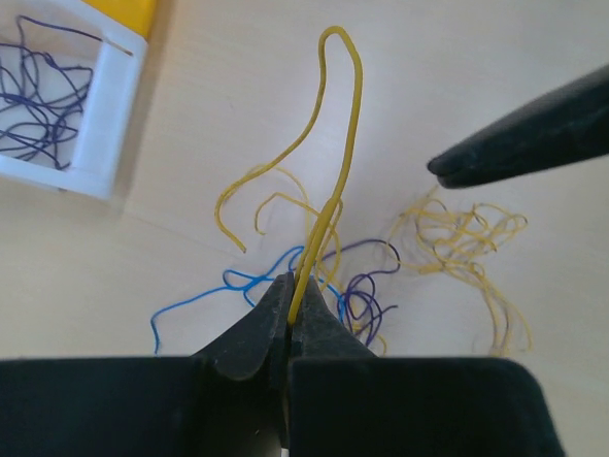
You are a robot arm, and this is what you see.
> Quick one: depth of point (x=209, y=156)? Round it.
Depth: 31 centimetres.
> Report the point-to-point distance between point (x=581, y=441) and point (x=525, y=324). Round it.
Somewhere around 9 centimetres.
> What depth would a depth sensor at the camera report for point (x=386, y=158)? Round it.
That's 31 centimetres.
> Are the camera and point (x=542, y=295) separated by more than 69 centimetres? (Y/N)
N
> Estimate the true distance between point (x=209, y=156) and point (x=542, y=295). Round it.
It comes to 27 centimetres.
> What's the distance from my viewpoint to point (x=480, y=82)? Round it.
The depth is 32 centimetres.
